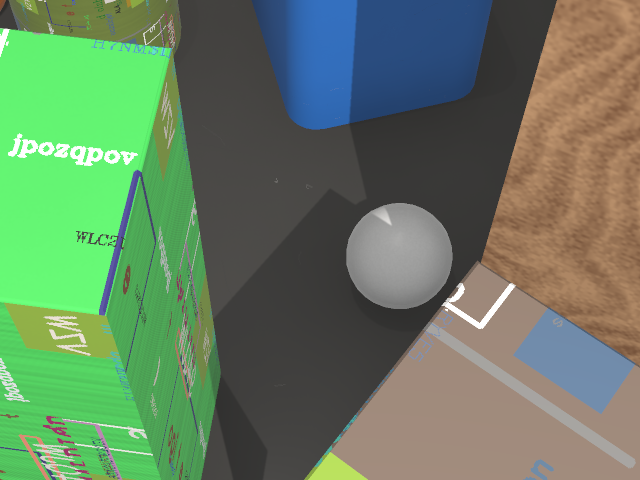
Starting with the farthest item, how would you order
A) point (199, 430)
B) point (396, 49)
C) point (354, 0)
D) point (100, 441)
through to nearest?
point (396, 49) → point (354, 0) → point (199, 430) → point (100, 441)

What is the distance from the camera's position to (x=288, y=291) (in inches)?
18.16

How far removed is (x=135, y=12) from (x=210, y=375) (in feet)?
0.492

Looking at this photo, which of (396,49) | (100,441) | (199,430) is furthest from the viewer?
(396,49)

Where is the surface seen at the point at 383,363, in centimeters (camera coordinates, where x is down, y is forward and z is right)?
(4.7, 44.7, 2.4)

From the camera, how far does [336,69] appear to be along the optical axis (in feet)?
1.524

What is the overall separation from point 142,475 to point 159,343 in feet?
0.164

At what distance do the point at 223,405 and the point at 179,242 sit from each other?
137 mm

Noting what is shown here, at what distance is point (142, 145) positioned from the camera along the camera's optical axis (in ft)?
0.846

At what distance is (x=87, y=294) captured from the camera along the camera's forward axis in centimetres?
24.0

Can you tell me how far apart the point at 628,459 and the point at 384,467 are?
0.048 meters

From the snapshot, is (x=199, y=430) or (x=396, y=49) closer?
(x=199, y=430)

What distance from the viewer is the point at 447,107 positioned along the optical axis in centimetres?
50.5

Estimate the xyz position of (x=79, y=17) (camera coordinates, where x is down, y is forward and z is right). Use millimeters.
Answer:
(-86, 454, -93)

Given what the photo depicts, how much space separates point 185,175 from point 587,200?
0.356ft

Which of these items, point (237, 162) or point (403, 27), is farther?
point (237, 162)

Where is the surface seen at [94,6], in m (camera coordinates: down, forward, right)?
(-0.089, 0.449, -0.086)

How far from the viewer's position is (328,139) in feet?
1.628

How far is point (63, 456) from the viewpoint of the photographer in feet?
1.073

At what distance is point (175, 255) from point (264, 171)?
180 mm

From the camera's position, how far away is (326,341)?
0.451 metres

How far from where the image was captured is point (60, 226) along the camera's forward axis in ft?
0.813

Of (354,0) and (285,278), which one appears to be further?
(285,278)
